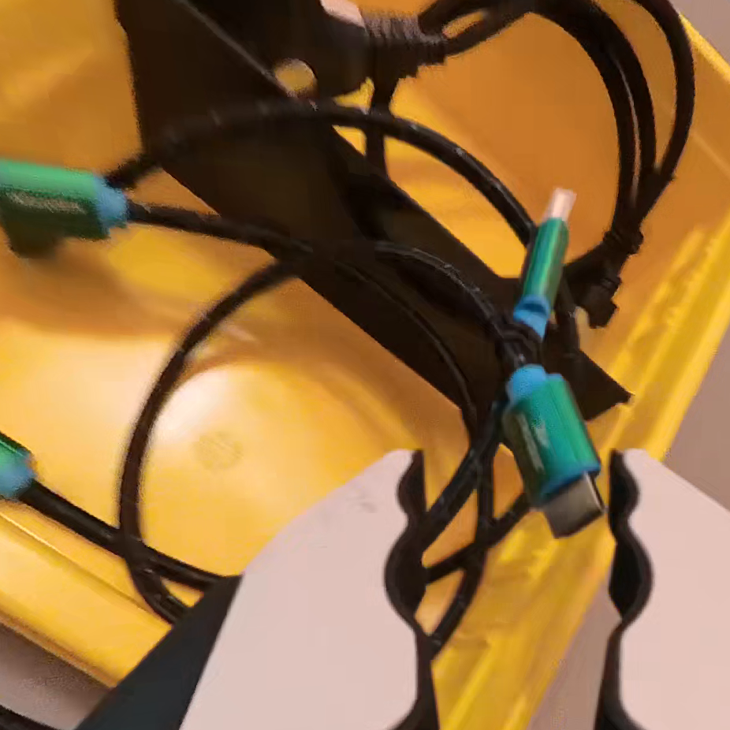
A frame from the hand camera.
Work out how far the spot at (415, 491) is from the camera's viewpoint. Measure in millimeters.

116 mm

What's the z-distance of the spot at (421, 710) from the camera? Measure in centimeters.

6.7 cm

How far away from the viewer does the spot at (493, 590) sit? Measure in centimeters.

18.4 cm

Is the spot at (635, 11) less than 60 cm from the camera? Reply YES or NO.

YES

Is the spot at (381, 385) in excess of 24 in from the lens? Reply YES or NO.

NO

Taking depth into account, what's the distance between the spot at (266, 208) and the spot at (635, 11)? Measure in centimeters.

16.7 cm

